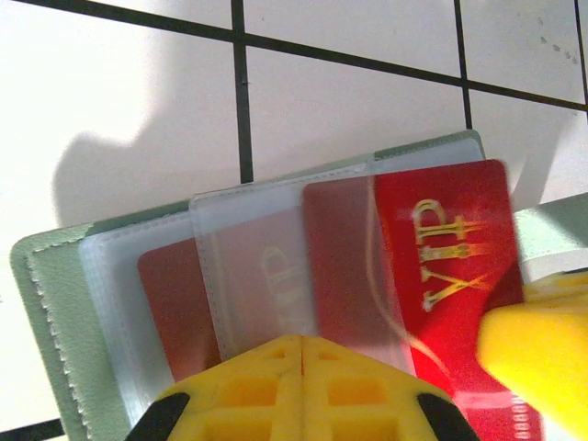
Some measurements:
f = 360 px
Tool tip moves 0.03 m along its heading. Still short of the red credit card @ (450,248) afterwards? No
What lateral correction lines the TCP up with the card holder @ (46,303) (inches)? left 2
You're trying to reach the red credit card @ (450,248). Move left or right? right
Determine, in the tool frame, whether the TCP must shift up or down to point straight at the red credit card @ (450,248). up
